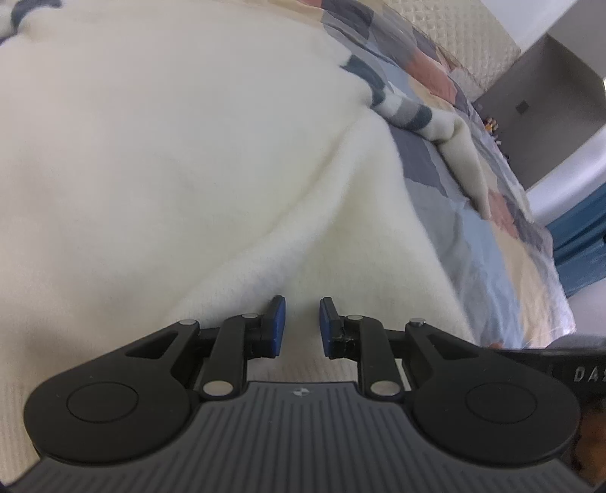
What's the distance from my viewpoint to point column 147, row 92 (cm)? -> 16.4 cm
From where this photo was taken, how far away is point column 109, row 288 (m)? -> 0.110 m
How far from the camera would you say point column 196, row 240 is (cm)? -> 14.8 cm
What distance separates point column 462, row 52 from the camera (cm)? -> 97.4 cm
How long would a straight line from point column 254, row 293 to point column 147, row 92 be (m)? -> 0.165 m
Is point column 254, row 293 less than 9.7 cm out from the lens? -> no
